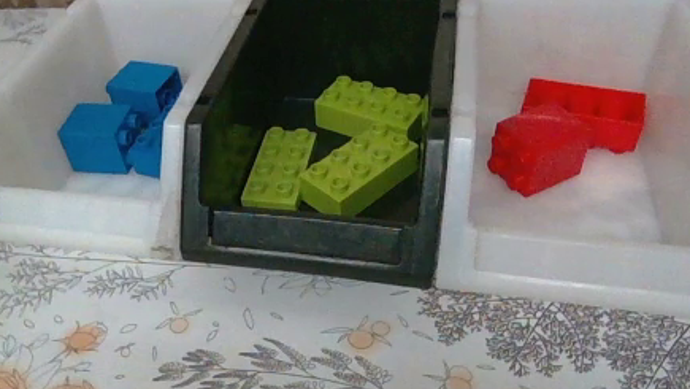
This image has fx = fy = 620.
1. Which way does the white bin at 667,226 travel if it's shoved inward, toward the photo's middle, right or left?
left
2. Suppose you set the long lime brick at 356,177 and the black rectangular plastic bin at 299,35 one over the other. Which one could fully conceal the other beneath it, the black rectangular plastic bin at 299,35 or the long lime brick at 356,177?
the black rectangular plastic bin
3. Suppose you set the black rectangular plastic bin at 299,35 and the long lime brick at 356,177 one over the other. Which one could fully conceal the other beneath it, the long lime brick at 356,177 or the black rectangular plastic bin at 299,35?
the black rectangular plastic bin
